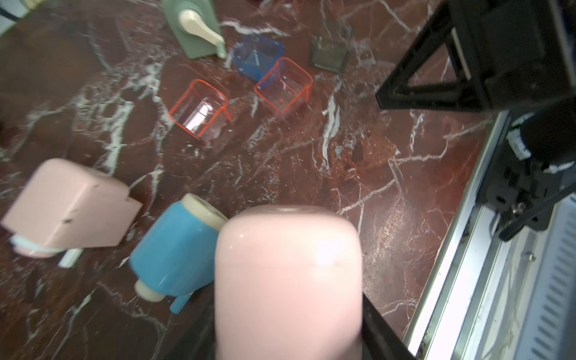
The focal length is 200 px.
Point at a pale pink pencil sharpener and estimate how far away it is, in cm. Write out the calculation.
Location: (289, 280)
Opposite edges: (214, 282), (361, 282)
Size in pixels = 361 - 214 = 147 px
Physical size ≈ 5.4 cm
Depth = focal length × physical size / size in pixels = 200 × 5.4 / 147 = 7.3 cm
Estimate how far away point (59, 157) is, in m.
0.267
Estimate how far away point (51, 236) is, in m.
0.166
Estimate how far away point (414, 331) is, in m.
0.211
